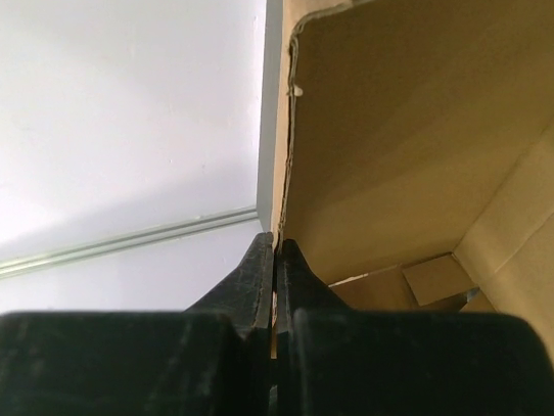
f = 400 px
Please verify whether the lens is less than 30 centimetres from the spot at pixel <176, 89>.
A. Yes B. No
B.
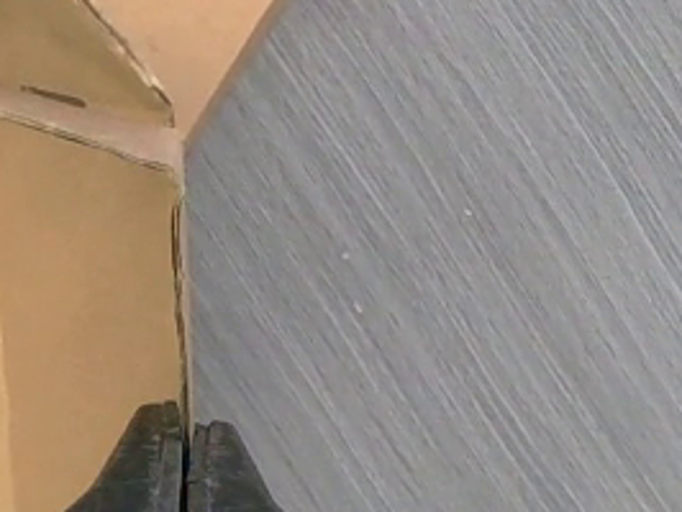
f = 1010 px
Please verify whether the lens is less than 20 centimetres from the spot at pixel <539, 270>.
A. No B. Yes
A.
